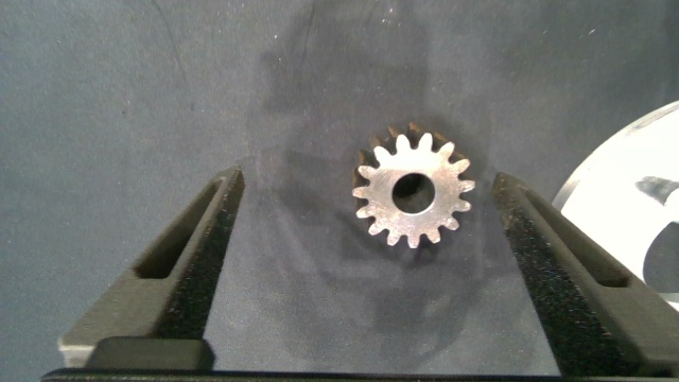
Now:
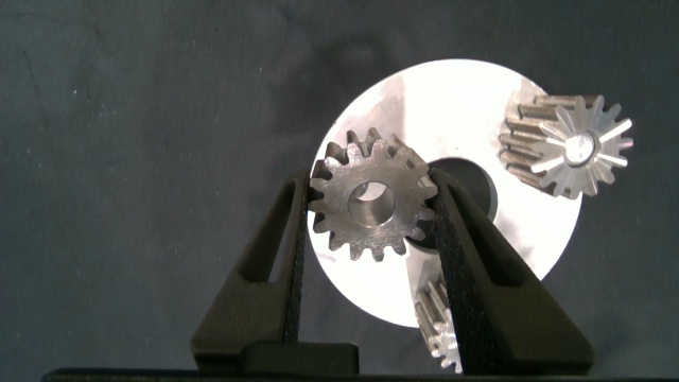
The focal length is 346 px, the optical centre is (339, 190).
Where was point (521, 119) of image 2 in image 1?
out of view
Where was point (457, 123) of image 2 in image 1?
out of view
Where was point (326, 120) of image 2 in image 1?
[625, 113]
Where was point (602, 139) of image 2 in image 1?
out of view
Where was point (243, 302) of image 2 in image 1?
on the gripper
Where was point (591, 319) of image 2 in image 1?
out of view
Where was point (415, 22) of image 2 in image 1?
out of view
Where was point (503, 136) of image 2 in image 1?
out of view
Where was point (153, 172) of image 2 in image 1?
[408, 108]
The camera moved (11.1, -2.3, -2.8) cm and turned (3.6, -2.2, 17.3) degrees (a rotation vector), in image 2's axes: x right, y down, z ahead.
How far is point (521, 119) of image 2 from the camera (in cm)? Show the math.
In image 1: out of view, so can't triangulate
Depth: about 15.1 cm
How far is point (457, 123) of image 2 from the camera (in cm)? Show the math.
In image 1: out of view, so can't triangulate
Depth: about 15.8 cm
